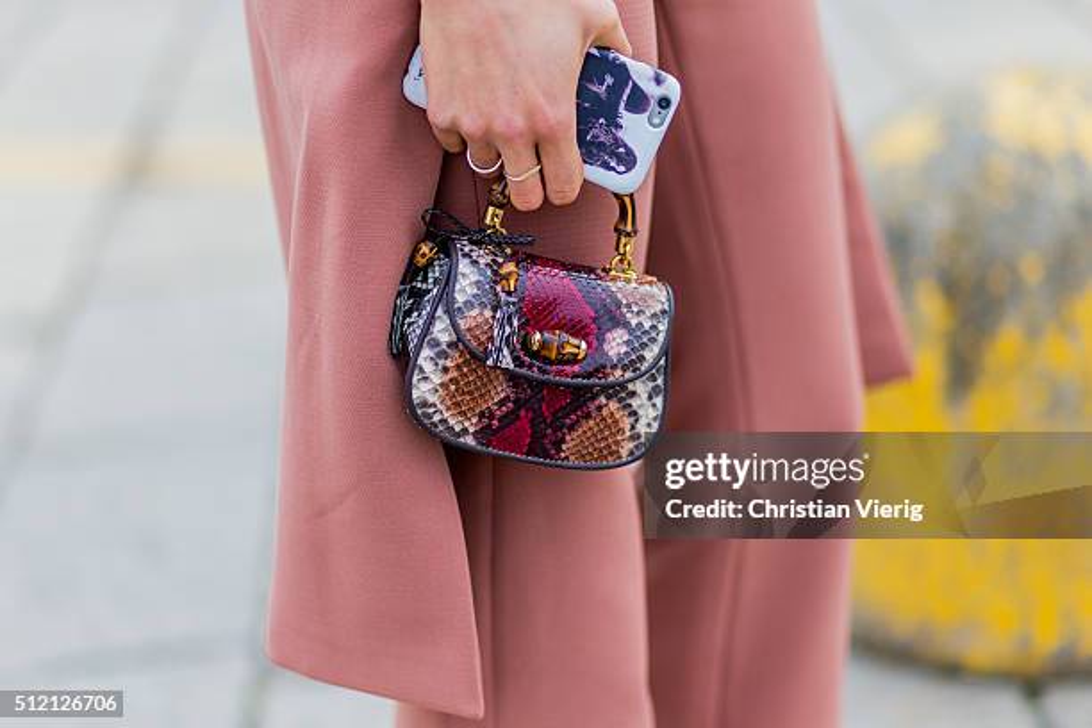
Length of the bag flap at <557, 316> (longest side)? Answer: Approximately 0.12m.
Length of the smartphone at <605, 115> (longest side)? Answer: Approximately 0.14m.
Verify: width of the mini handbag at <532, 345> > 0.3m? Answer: No.
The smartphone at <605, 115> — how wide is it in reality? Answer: Approximately 0.07m.
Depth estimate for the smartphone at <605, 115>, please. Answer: Approximately 1.27m.
